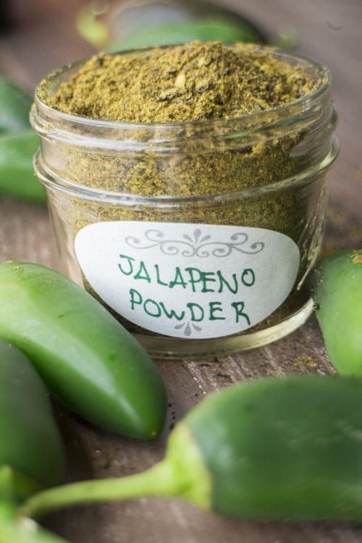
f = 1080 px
Query: The green powder @ <198, 142> width? No need to be exact.
Result: 7 cm, roughly.
Query: how wide the small glass jar @ <192, 217> is? No need to be exact.
Result: I'd say 7 cm.
Query: What is the longest measurement of the jar rim? No need to be exact.
Result: Around 7 cm, longest side.
Query: depth from camera for the small glass jar @ <192, 217>
No need to be exact.
Result: Its depth is about 24 cm.
